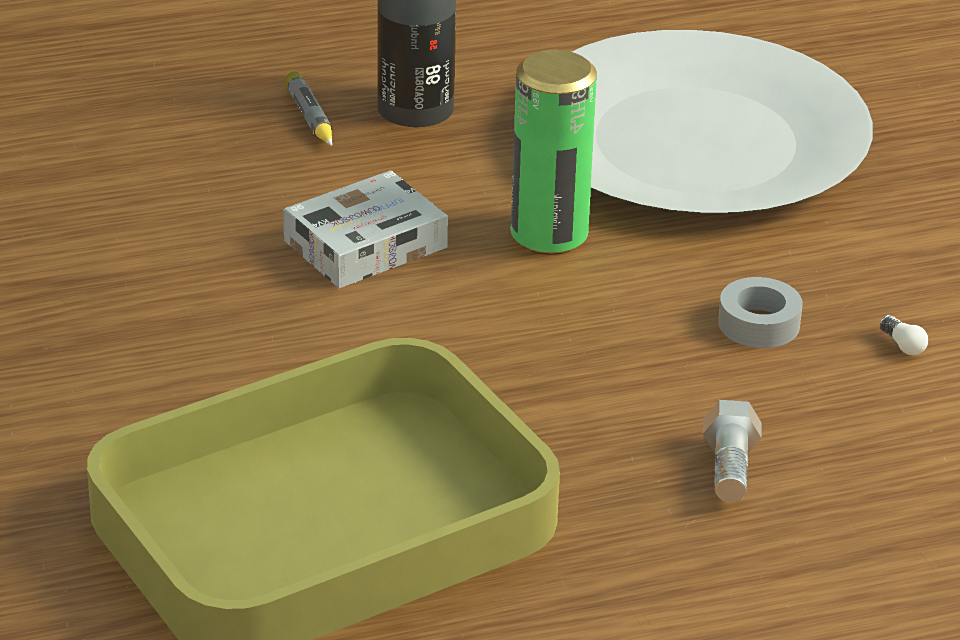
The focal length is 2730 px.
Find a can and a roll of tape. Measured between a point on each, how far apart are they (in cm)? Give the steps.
Can: at (553, 151), depth ≈ 180.0 cm
Roll of tape: at (760, 324), depth ≈ 176.0 cm
Gap across the image ≈ 17.5 cm
Depth gap = 180.0 − 176.0 = 4.0 cm
Total distance = √(gap across the image² + depth gap²) = √(17.5² + 4.0²) = 18.0 cm
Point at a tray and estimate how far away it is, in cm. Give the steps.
Position in the image: (322, 494)
Opposite edges: (122, 565), (528, 428)
Size in pixels = √((528 − 122)² + (565 − 428)²) = 428 px
Real size ≈ 25.4 cm
Depth = focal length × real size ÷ size in pixels = 2730 × 25.4 ÷ 428 = 162.0 cm
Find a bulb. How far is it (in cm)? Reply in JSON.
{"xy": [905, 335], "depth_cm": 175.8}
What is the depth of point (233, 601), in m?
1.500
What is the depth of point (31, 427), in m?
1.686
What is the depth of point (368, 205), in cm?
184.7
